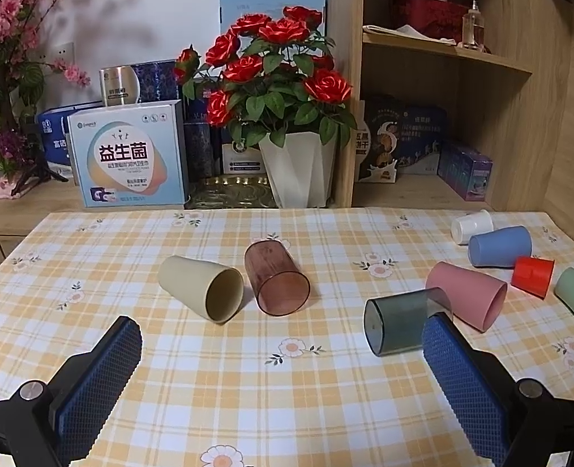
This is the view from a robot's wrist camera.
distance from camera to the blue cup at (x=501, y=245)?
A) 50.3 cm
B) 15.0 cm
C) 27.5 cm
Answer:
A
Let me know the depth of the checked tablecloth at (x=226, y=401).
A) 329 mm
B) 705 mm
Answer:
A
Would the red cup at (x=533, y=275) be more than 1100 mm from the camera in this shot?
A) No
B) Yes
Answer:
A
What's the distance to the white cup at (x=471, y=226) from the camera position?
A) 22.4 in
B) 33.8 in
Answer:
A
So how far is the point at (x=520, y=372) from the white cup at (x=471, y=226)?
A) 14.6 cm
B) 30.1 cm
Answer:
B
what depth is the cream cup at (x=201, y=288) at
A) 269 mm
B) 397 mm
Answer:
B
